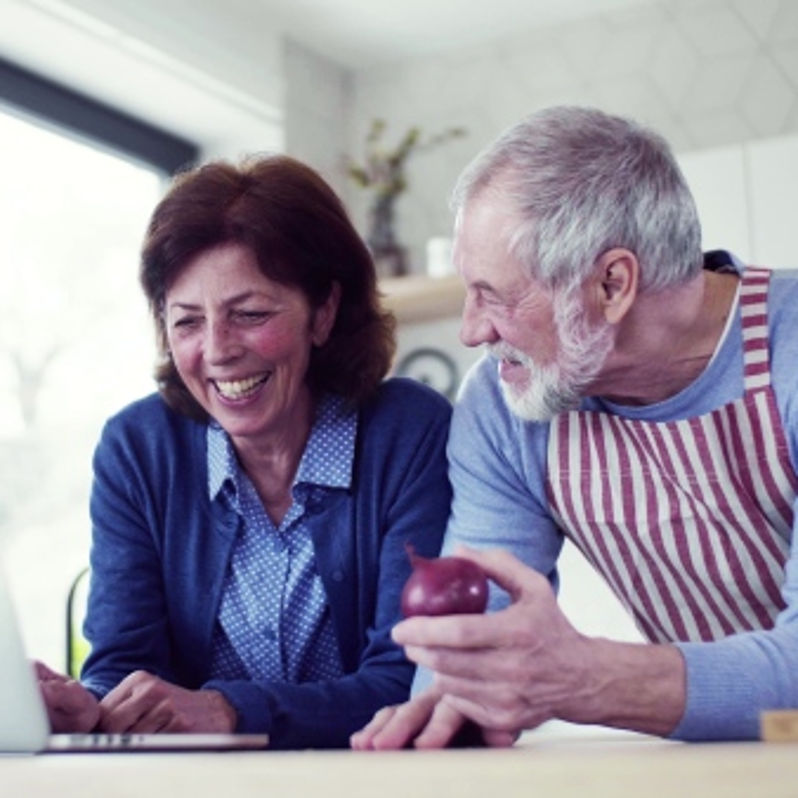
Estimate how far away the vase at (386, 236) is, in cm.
433.2
